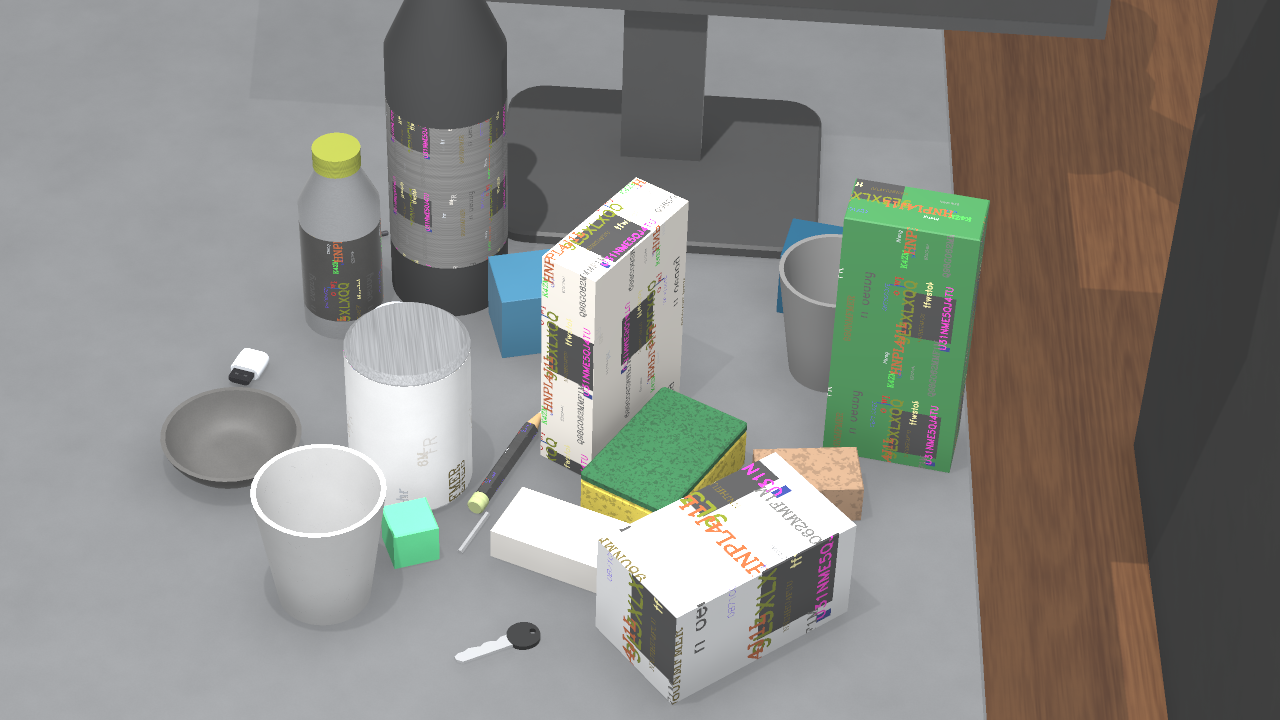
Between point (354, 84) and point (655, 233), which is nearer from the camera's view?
point (655, 233)

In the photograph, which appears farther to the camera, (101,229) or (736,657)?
(101,229)

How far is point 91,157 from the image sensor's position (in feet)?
6.526

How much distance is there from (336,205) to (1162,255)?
4.945 ft

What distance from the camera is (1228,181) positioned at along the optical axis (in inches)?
95.65

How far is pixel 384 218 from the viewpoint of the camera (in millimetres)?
1947

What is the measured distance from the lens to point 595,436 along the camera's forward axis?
1.738 m

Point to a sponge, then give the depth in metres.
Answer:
(662, 457), 1.726 metres

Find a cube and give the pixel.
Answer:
[410,533]

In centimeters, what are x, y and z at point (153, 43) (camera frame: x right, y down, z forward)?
(-35.2, -22.9, 209.3)

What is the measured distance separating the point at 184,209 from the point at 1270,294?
0.843 m

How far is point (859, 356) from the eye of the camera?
1.729 m

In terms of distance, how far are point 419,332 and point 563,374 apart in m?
0.091

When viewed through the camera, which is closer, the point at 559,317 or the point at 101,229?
the point at 559,317

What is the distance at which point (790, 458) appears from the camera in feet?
5.704

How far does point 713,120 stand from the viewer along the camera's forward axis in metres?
2.024

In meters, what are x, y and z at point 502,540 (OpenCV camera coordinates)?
(-0.080, 0.106, 1.694)

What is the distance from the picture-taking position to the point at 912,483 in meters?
1.765

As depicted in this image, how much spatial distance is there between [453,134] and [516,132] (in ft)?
0.766
